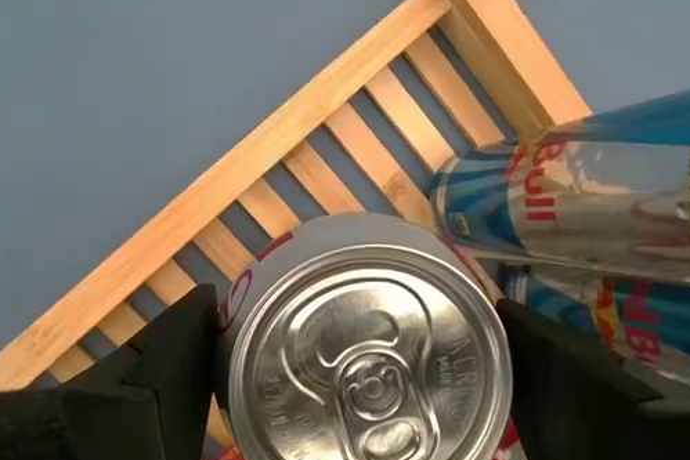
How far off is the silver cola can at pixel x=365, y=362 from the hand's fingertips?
The gap is 1.0cm.
